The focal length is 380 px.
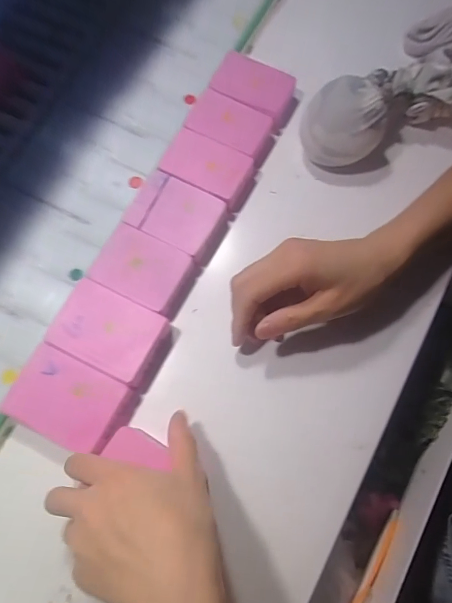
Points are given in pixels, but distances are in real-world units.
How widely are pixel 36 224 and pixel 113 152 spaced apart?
9.3cm

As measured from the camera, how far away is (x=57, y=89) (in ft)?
1.32

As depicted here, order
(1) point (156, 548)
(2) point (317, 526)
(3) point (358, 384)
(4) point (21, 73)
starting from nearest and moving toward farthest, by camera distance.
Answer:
1. (1) point (156, 548)
2. (2) point (317, 526)
3. (3) point (358, 384)
4. (4) point (21, 73)

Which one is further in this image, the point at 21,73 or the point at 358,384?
the point at 21,73

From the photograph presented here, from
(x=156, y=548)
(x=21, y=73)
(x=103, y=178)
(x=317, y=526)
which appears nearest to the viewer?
(x=156, y=548)

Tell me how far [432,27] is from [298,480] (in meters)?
0.41

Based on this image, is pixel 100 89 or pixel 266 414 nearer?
pixel 266 414

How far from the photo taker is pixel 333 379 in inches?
11.25

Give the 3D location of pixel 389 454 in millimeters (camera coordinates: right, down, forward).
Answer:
(161, 154, 341)

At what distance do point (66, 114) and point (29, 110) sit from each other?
3.9cm

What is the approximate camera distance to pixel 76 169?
36.1 cm

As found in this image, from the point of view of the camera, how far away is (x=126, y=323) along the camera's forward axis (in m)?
0.29

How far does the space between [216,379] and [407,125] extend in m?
0.28

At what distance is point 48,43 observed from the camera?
0.42 m

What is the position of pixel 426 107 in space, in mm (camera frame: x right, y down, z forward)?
(170, -155, 338)

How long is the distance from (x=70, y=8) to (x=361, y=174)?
335 millimetres

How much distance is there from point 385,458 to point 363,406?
11.0 cm

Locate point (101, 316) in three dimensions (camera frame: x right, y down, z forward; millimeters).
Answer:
(-94, 16, 297)

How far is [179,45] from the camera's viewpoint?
0.40m

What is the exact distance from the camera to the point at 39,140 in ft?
1.23

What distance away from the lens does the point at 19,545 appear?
259 millimetres

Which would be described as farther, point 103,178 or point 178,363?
point 103,178

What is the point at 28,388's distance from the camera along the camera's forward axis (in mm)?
280
